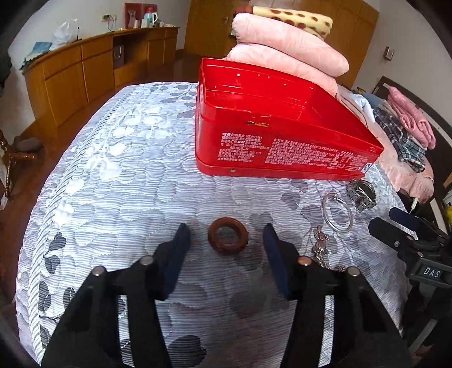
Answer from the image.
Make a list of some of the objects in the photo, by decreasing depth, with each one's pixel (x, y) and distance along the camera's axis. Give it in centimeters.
- pink folded quilt: [257, 55], 68.9 cm
- silver bangle bracelet: [333, 196], 18.1 cm
- silver wristwatch: [362, 192], 17.6 cm
- silver chain bracelet: [320, 250], 13.1 cm
- brown wooden ring: [241, 231], 12.6 cm
- red metal box: [251, 120], 12.1 cm

